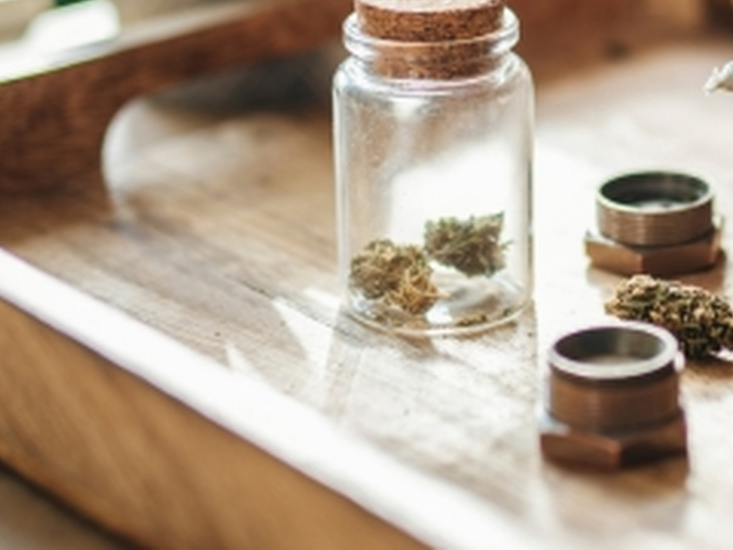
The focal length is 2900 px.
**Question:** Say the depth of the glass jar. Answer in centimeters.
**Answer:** 55.8 centimeters.

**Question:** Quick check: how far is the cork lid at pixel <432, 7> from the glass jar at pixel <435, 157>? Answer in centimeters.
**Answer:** 3.3 centimeters.

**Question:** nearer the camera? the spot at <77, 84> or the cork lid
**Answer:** The cork lid.

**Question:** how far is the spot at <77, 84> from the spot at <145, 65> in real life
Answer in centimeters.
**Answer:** 2.0 centimeters.

